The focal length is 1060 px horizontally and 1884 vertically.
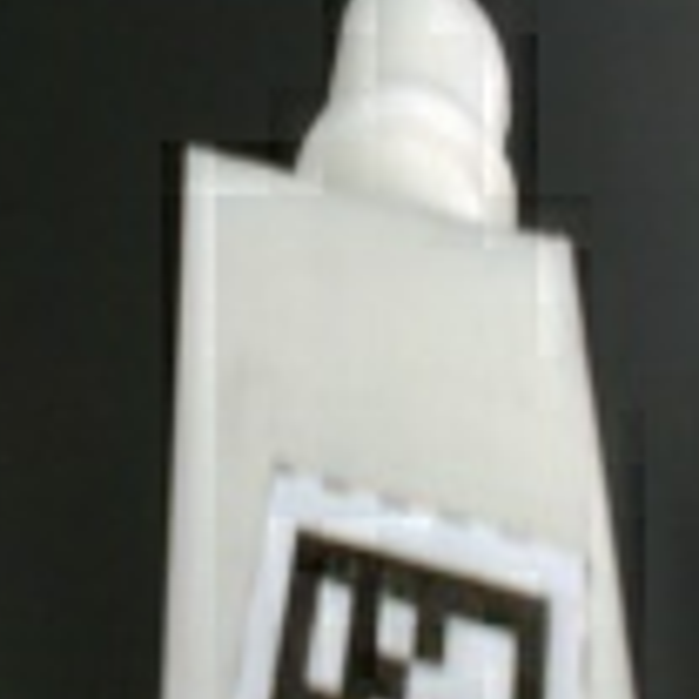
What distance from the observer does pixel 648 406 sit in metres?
0.20

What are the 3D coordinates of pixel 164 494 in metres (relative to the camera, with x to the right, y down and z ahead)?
(-0.035, 0.015, 0.198)

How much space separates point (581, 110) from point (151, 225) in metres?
0.08

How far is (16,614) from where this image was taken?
19.6cm

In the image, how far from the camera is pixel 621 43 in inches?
8.16

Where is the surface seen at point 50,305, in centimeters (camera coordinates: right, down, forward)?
(-5.8, -0.5, 20.3)

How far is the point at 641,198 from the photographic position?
0.20 m

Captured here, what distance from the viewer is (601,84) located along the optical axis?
0.677 ft

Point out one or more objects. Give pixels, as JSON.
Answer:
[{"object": "white leg", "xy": [393, 547]}]

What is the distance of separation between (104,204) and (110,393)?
0.02 meters

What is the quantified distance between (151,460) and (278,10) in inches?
2.21

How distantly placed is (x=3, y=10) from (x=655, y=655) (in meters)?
0.14

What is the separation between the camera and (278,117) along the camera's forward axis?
20.7 centimetres

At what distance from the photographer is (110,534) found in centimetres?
19.8

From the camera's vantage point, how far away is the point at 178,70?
0.21 m
